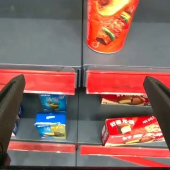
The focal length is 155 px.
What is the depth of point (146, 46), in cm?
27.3
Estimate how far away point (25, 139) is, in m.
0.573
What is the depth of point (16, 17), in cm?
33.6
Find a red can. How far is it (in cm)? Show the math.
Position in the image: (110, 23)
Edges: (87, 26), (130, 26)
Apparent size = 130 − 87 = 43 px
Real size ≈ 6.5 cm
Depth = focal length × real size / apparent size = 155 × 6.5 / 43 = 23.4 cm
